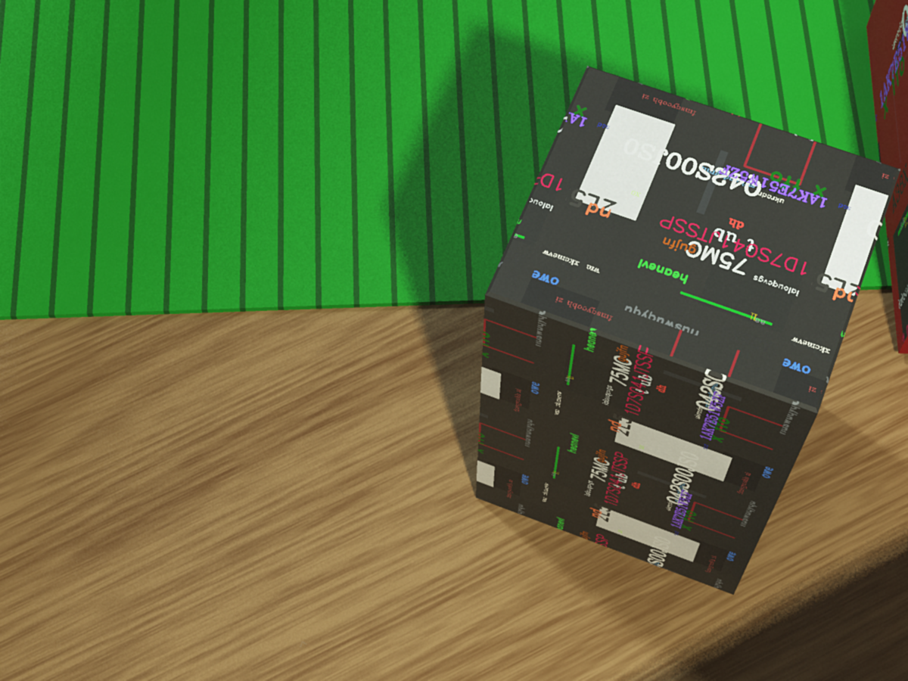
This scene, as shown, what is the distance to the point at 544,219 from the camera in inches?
16.12

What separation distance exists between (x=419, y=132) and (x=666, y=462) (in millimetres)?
173

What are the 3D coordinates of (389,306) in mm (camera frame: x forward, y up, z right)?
(543, 10, -20)

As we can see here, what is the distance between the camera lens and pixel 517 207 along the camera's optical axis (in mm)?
557

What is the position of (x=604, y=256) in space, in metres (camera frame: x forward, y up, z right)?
(0.405, 0.019, 0.035)

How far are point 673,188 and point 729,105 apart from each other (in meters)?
0.170

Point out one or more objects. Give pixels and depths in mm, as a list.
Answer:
- box (670,324): 397 mm

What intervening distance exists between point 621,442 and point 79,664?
169 mm

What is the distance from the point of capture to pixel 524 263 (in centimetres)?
40.4

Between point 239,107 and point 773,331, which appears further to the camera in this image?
point 239,107

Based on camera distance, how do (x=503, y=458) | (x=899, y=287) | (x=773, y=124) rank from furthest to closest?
(x=773, y=124)
(x=899, y=287)
(x=503, y=458)

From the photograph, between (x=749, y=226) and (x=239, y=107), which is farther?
(x=239, y=107)

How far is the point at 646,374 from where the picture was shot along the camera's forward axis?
0.404 metres

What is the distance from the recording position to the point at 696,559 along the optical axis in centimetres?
48.9

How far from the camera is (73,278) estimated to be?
0.544m

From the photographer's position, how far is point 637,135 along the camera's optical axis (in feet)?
1.378

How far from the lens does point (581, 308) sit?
1.309 ft
